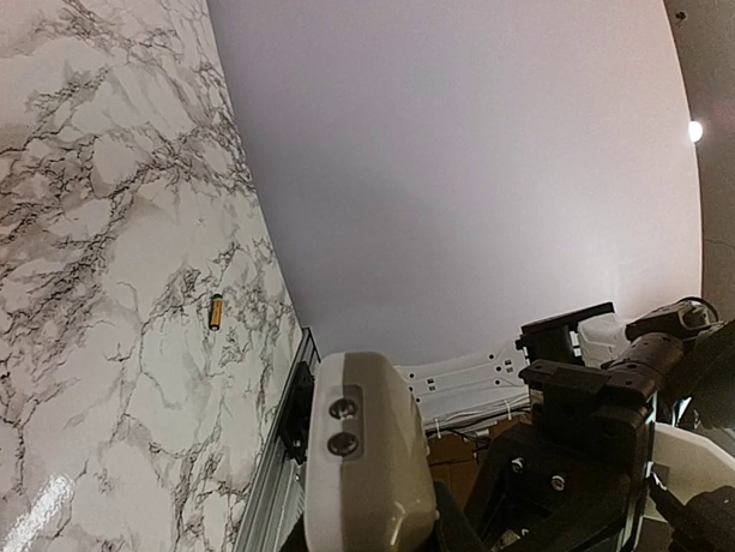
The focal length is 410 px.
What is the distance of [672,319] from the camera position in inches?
8.08

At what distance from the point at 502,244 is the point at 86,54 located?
70.5 centimetres

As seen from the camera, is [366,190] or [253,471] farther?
[366,190]

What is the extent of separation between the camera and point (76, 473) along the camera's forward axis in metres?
0.169

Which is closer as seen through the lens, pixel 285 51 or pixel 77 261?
pixel 77 261

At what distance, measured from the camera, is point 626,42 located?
0.620m

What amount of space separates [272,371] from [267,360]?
1.8 cm

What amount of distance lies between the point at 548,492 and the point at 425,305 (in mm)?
641

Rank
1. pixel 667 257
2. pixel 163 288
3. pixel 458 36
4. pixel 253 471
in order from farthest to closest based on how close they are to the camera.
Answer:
pixel 667 257 > pixel 458 36 > pixel 253 471 > pixel 163 288

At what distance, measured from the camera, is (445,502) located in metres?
0.076

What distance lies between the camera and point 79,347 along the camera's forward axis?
0.207m

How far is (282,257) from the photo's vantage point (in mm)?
743

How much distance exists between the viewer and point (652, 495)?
0.130 meters

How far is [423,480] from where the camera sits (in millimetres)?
64

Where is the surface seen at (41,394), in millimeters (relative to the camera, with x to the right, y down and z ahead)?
(-178, 62, 165)

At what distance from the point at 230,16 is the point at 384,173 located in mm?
425

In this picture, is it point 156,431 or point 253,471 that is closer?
point 156,431

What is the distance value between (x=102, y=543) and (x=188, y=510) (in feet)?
0.323

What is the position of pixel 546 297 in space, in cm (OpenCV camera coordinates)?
(36.2, 4.1, 76.5)

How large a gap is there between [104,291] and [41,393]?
0.096 meters

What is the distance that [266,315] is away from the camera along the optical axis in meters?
0.576

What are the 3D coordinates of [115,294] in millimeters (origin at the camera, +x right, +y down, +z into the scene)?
(-184, 12, 257)

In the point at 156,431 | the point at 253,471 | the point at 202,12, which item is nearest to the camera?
the point at 156,431
